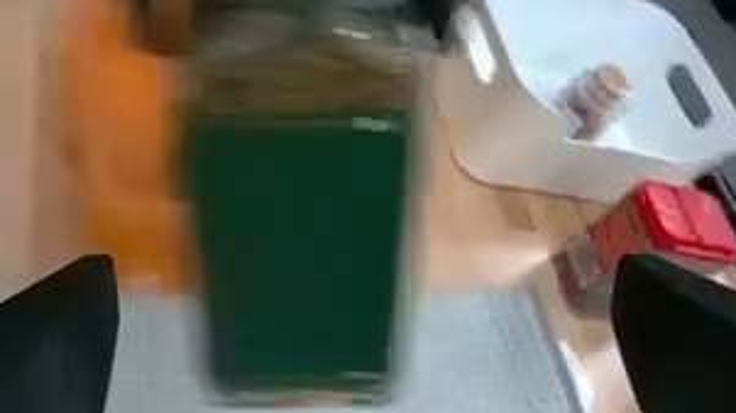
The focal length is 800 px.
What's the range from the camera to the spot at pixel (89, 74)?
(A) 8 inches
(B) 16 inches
B
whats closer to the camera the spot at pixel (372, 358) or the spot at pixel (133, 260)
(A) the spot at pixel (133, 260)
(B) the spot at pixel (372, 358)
B
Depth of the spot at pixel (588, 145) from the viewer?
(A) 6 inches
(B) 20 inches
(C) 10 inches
B
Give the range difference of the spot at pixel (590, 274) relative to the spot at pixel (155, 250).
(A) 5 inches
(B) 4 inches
A
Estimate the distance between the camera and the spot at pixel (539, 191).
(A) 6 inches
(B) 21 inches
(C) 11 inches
B
